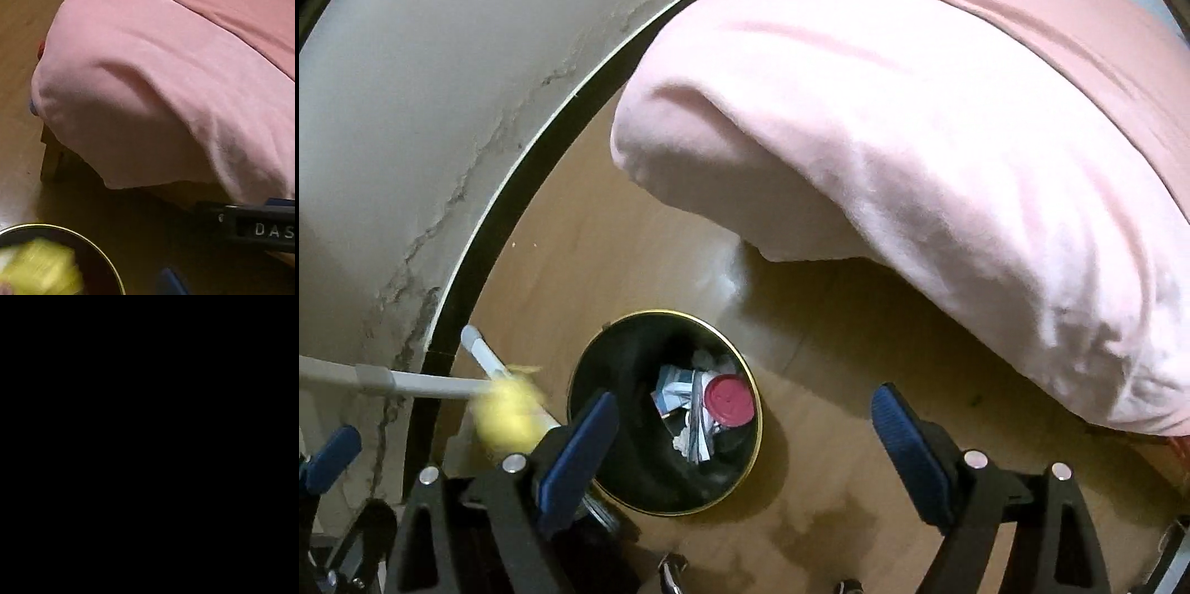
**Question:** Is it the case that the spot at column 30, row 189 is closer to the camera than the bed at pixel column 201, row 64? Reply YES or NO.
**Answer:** NO

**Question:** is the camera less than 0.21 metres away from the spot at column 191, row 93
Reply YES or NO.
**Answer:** NO

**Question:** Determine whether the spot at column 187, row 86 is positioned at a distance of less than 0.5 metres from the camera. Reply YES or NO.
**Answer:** YES

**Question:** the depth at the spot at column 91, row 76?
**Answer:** 0.361 metres

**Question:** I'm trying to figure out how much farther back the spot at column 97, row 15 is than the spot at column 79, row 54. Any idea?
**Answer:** 0.072 metres

